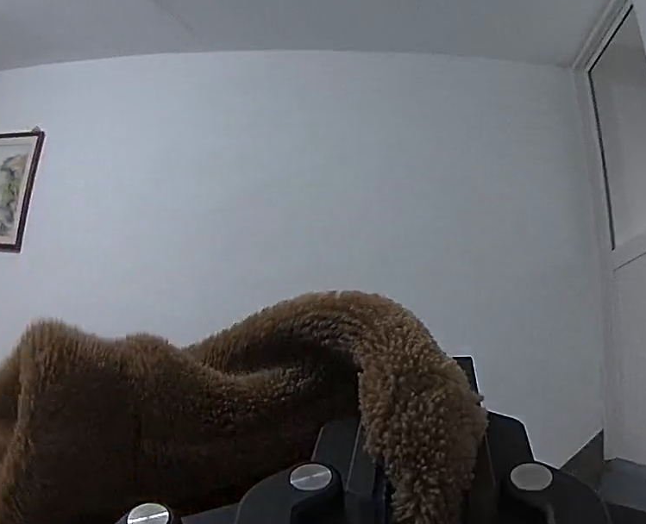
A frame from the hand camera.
Q: Depth to the spot at <149, 221>, please.
A: 1.5m
B: 1.0m
C: 0.6m
D: 2.3m
A: D: 2.3m
Q: How far back from the lens is the spot at <266, 245>?
A: 1.4m
B: 2.3m
C: 3.7m
D: 5.9m
A: B: 2.3m
Q: Looking at this photo, what's the depth of the spot at <7, 253>?
A: 16.5m
B: 8.6m
C: 2.4m
D: 4.5m
A: C: 2.4m
Q: Please give distance of the spot at <222, 177> from the spot at <433, 237>.
A: 0.2m
B: 0.3m
C: 1.0m
D: 0.6m
A: C: 1.0m
Q: From this vantage point, how far off is the spot at <521, 134>?
A: 1.5m
B: 2.4m
A: B: 2.4m
Q: what depth is the spot at <433, 237> at
A: 2.3m
B: 1.1m
A: A: 2.3m
